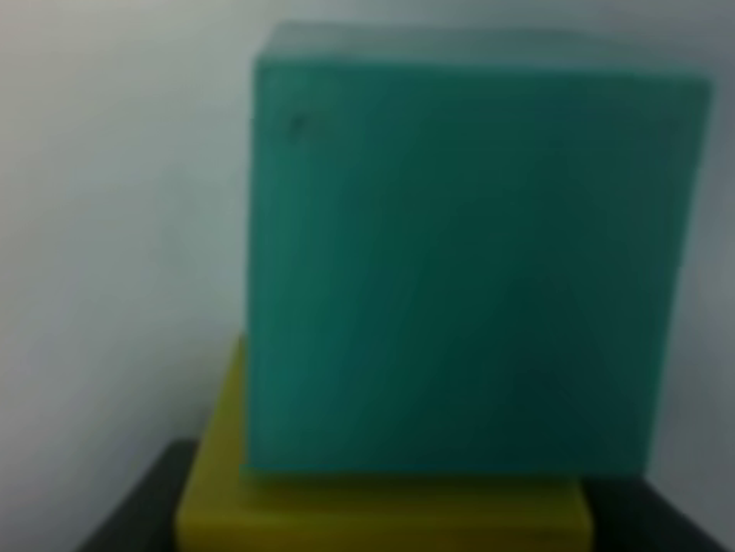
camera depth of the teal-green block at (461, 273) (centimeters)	9
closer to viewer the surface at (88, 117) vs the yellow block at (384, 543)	yellow block at (384, 543)
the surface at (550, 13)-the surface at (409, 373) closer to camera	surface at (409, 373)
